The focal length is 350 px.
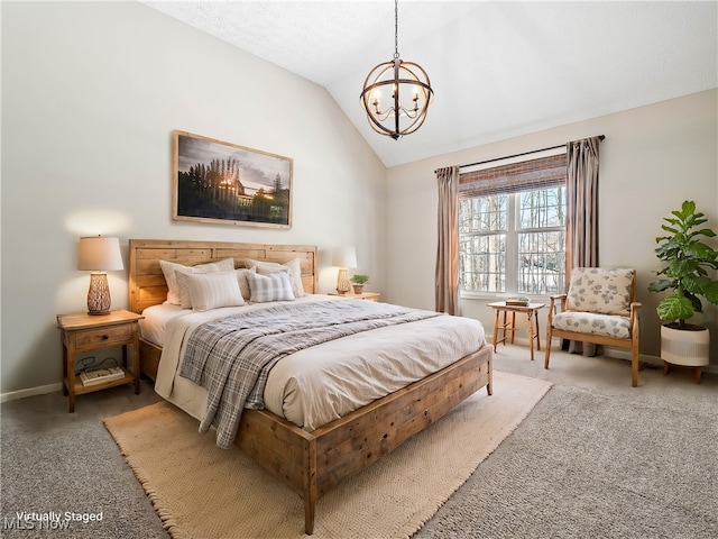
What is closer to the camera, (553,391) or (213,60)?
(553,391)

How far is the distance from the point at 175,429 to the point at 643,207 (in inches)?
185

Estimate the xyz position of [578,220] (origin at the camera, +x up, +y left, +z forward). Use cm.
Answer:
(56, -250, 402)

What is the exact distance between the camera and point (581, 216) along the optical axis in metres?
4.00

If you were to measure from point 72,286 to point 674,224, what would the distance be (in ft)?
17.9

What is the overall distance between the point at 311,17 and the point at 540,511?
4.27 metres

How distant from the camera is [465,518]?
1.51 m

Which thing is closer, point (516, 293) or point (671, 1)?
point (671, 1)

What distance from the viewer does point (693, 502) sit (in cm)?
161

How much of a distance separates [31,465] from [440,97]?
499 centimetres

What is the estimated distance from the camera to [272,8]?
3.39 m

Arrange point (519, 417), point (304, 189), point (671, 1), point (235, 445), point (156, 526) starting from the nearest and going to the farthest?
point (156, 526), point (235, 445), point (519, 417), point (671, 1), point (304, 189)

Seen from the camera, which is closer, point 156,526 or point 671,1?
point 156,526

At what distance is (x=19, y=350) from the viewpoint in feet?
8.92

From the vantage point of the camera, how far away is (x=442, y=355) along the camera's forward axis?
2275mm

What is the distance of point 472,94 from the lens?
4316 millimetres

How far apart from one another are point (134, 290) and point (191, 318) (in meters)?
1.08

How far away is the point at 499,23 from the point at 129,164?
150 inches

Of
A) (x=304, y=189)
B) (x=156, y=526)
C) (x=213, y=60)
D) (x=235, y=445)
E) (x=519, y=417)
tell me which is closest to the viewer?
(x=156, y=526)

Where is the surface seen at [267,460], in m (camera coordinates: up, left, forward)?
(-0.88, 0.42, 1.62)

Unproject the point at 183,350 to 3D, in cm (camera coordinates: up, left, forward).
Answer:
(-54, 116, 234)

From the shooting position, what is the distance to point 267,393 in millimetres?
1634

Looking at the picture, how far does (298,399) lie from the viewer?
150 cm
